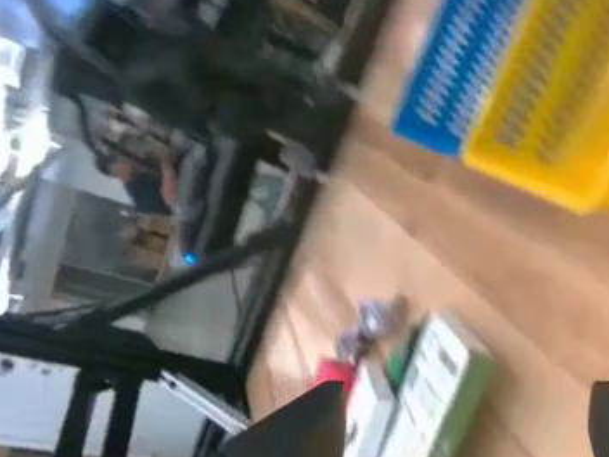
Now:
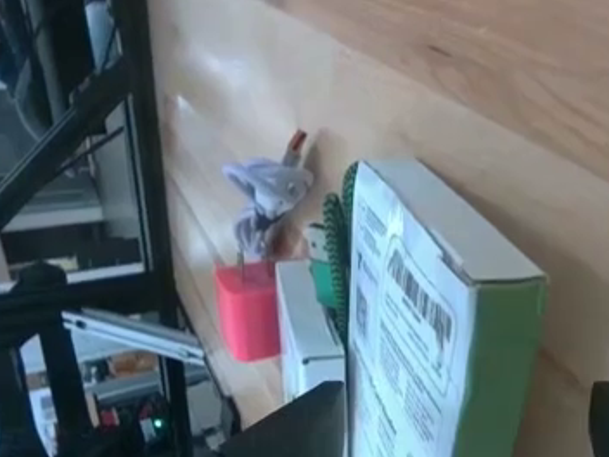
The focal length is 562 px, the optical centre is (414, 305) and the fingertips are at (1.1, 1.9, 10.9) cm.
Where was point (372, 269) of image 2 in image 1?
[427, 355]
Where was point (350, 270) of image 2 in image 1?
[411, 360]
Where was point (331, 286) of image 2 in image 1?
[397, 369]
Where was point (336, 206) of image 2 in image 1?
[415, 330]
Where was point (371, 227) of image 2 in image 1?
[432, 337]
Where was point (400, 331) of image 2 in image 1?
[435, 380]
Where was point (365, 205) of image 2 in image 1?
[431, 328]
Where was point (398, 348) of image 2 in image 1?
[432, 388]
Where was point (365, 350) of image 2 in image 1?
[410, 396]
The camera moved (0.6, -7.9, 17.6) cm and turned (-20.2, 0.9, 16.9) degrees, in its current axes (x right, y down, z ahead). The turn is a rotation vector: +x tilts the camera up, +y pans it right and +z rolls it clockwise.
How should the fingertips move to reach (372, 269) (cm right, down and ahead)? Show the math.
Same point in image 1: (427, 355)
Lens distortion: small
Without the rotation = (427, 355) rotated by (20.2, -0.9, -16.9) degrees = (403, 151)
Parallax in y = 151 - 269 = -118 px
Pixels from centre = 151 - 305 = -154 px
Depth = (focal length · move down - pixels from centre · move ahead) / parallax = (562 · (-7.9) - (-154) · 17.6) / (-118) = (-4439.8 - (-2710.4)) / (-118) = -1729.4 / (-118) = 14.7 cm
Right of the camera = (x - centre x) · depth / focal length = (372 - 414) · 14.7 / 562 = -1.1 cm
Down from the camera = (y - centre y) · depth / focal length = (269 - 305) · 14.7 / 562 = -0.9 cm
Offset = (right, down, depth) - fingertips = (-1.1, -0.9, 14.7) - (1.1, 1.9, 10.9) = (-2.2, -2.8, 3.8) cm
Would the fingertips close on that exact spot? no
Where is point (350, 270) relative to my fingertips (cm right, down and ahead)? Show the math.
Same point in image 1: (411, 360)
Lens distortion: small
Without the rotation = (411, 360) rotated by (20.2, -0.9, -16.9) degrees = (389, 161)
Parallax in y = 161 - 270 = -109 px
Pixels from centre = 161 - 305 = -144 px
Depth = (focal length · move down - pixels from centre · move ahead) / parallax = (562 · (-7.9) - (-144) · 17.6) / (-109) = (-4439.8 - (-2534.4)) / (-109) = -1905.4 / (-109) = 17.5 cm
Right of the camera = (x - centre x) · depth / focal length = (350 - 414) · 17.5 / 562 = -2.0 cm
Down from the camera = (y - centre y) · depth / focal length = (270 - 305) · 17.5 / 562 = -1.1 cm
Offset = (right, down, depth) - fingertips = (-2.0, -1.1, 17.5) - (1.1, 1.9, 10.9) = (-3.1, -3.0, 6.6) cm
Would the fingertips close on that exact spot? no
